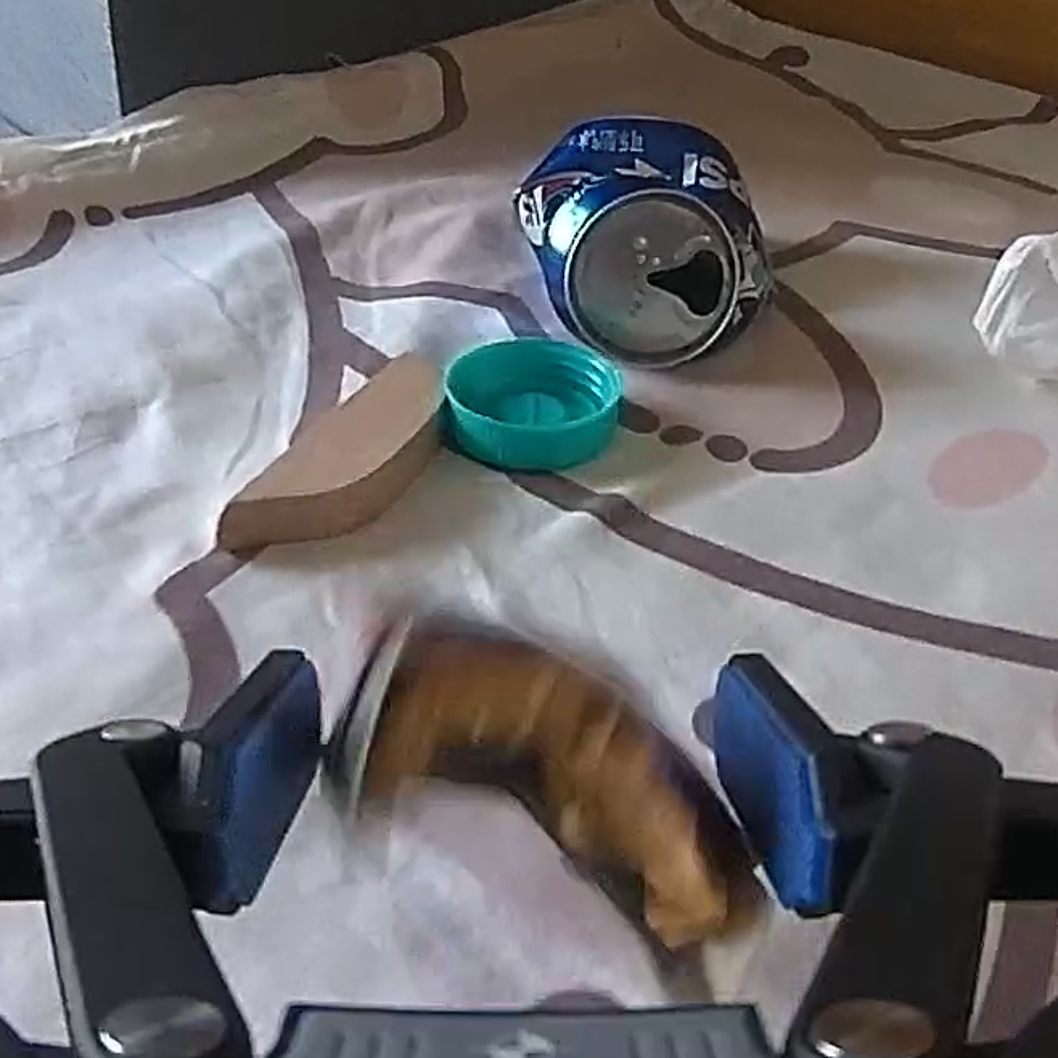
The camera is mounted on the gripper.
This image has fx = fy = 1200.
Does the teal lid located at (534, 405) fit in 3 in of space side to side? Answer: Yes.
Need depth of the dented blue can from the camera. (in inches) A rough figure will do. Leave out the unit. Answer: 14
